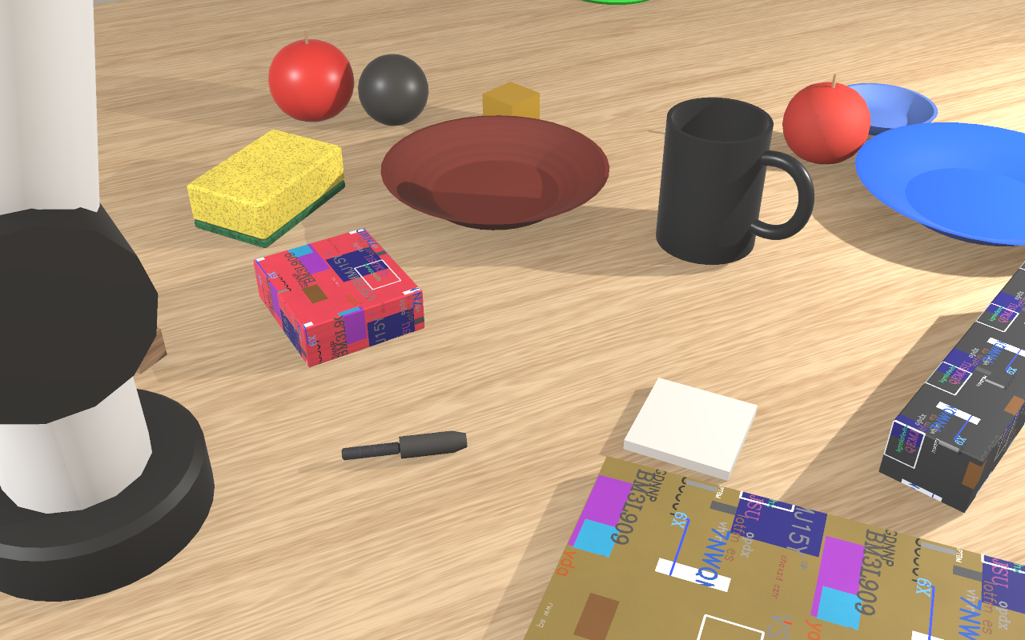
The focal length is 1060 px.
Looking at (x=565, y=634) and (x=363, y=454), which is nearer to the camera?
(x=565, y=634)

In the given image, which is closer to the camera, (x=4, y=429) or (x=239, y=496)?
(x=4, y=429)

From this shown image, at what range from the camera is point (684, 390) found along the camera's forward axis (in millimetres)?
585

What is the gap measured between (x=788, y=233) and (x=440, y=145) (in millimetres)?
275

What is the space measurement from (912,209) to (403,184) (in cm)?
36.1

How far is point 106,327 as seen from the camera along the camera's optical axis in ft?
1.37

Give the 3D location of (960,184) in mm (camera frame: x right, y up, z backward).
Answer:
(330, 100, -777)

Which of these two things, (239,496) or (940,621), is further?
(239,496)

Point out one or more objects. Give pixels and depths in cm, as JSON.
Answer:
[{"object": "box", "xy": [339, 296], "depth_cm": 61.9}, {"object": "sponge", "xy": [267, 187], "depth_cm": 71.2}]

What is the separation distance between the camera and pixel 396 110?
0.83 meters

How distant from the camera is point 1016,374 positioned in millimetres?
549

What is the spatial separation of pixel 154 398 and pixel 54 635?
0.12 metres

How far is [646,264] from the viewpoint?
0.70 m

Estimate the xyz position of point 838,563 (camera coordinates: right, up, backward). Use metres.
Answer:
(0.148, -0.111, -0.479)

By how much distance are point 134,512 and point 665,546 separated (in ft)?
0.79

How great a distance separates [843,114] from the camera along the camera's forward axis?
0.77 metres

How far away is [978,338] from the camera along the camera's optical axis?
574 millimetres

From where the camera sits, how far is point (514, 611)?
1.549 ft
